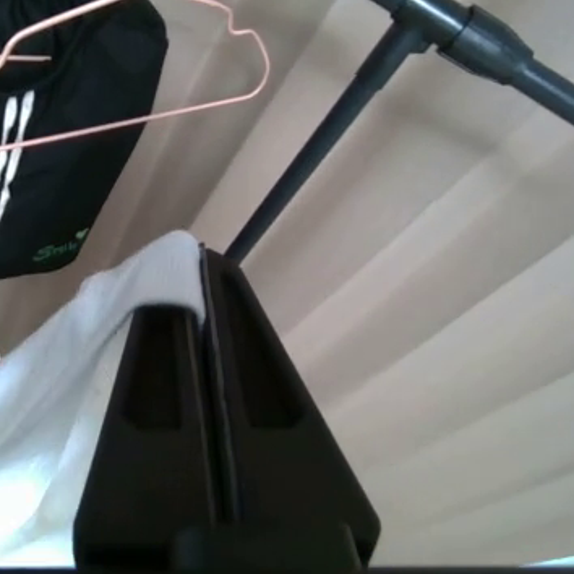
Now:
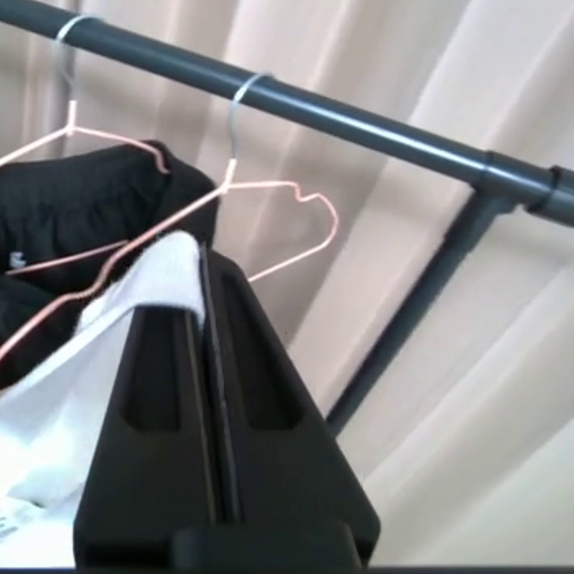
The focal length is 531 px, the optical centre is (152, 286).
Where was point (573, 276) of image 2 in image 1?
[475, 163]
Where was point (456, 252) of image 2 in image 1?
[365, 90]
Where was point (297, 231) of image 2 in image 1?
[232, 78]
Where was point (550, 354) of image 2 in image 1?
[438, 238]
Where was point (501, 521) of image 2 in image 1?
[365, 387]
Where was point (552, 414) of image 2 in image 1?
[427, 295]
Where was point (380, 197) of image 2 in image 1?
[314, 51]
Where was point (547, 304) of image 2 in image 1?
[447, 188]
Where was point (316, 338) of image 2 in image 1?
[234, 196]
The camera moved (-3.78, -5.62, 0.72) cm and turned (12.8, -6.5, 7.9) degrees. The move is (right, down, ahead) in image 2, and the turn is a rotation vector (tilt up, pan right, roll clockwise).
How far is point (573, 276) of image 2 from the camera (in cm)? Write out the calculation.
In image 1: (475, 163)
Lens distortion: too large to triangulate
Depth: about 60.5 cm
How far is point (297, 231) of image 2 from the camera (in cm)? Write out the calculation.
In image 1: (232, 78)
Lens distortion: small
Without the rotation = (232, 78) rotated by (-12.8, 6.5, -7.9) degrees = (268, 190)
Parallax in y = 190 - 231 = -41 px
Pixels from centre = 190 - 286 = -96 px
Depth = (focal length * move down - pixels from centre * move ahead) / parallax = (531 * (-5.62) - (-96) * 0.72) / (-41) = (-2984.22 - (-69.12)) / (-41) = -2915.1 / (-41) = 71.1 cm
